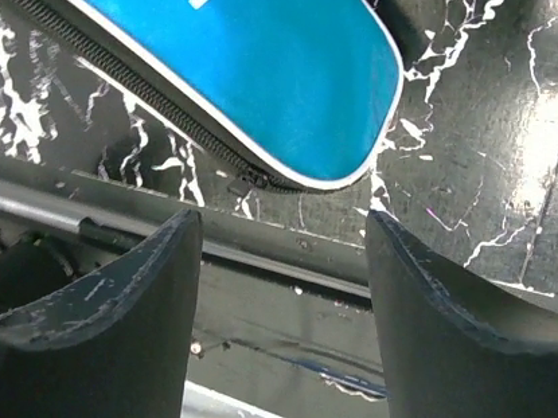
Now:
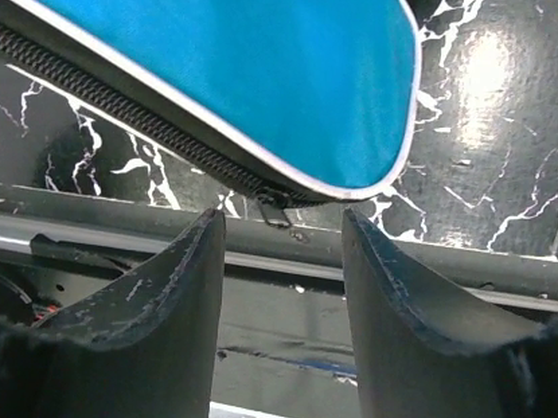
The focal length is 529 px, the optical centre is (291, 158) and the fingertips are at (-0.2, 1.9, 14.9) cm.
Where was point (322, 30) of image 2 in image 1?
[311, 58]
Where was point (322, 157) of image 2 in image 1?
[297, 152]
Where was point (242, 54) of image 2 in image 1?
[244, 68]
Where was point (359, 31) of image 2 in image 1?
[344, 63]
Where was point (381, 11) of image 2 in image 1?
[365, 46]
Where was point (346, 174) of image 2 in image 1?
[314, 168]
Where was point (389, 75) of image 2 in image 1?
[366, 95]
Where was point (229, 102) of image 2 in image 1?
[229, 101]
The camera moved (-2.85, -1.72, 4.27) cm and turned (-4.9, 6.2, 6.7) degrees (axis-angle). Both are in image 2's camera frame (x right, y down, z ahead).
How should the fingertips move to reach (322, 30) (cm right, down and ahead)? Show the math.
Same point in image 1: (311, 58)
Lens distortion: small
Without the rotation = (311, 58) rotated by (4.9, -6.2, -6.7) degrees = (239, 12)
Shift in x = 239 − 322 = -83 px
Pixels from centre = 239 − 291 = -52 px
Depth = (focal length × move right − pixels from centre × move ahead) ÷ shift = (529 × (-2.85) − (-52) × 4.27) ÷ (-83) = (-1507.65 − (-222.04)) ÷ (-83) = -1285.61 ÷ (-83) = 15.5 cm
Right of the camera = (x − centre x) × depth ÷ focal length = (322 − 291) × 15.5 ÷ 529 = 0.9 cm
Down from the camera = (y − centre y) × depth ÷ focal length = (30 − 158) × 15.5 ÷ 529 = -3.8 cm
From the fingertips = (right, down, depth) − fingertips = (0.9, -3.8, 15.5) − (-0.2, 1.9, 14.9) = (1.1, -5.7, 0.6) cm
Would closing now pinch that exact spot? no
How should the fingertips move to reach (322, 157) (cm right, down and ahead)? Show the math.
Same point in image 1: (297, 152)
Lens distortion: small
Without the rotation = (297, 152) rotated by (4.9, -6.2, -6.7) degrees = (236, 109)
Shift in x = 236 − 322 = -86 px
Pixels from centre = 236 − 291 = -55 px
Depth = (focal length × move right − pixels from centre × move ahead) ÷ shift = (529 × (-2.85) − (-55) × 4.27) ÷ (-86) = (-1507.65 − (-234.85)) ÷ (-86) = -1272.8 ÷ (-86) = 14.8 cm
Right of the camera = (x − centre x) × depth ÷ focal length = (322 − 291) × 14.8 ÷ 529 = 0.9 cm
Down from the camera = (y − centre y) × depth ÷ focal length = (157 − 158) × 14.8 ÷ 529 = 0.0 cm
From the fingertips = (right, down, depth) − fingertips = (0.9, 0.0, 14.8) − (-0.2, 1.9, 14.9) = (1.1, -1.9, -0.1) cm
Would closing now pinch that exact spot? maybe
